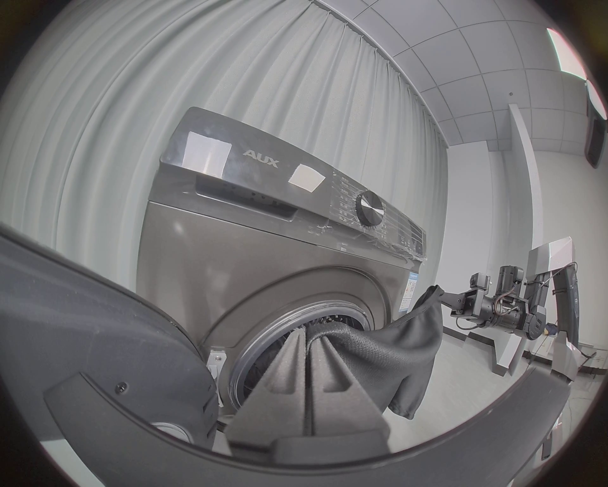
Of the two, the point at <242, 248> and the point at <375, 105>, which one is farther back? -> The point at <375, 105> lies farther out.
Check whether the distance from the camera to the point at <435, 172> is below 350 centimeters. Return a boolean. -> true
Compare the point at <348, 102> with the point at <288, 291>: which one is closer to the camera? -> The point at <288, 291> is nearer the lens.
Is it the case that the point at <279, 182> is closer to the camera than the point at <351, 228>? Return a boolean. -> true
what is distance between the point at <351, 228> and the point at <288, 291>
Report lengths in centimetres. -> Approximately 13.5 centimeters.
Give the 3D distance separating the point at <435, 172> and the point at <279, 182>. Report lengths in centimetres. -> Best guess: 248.7 centimeters.
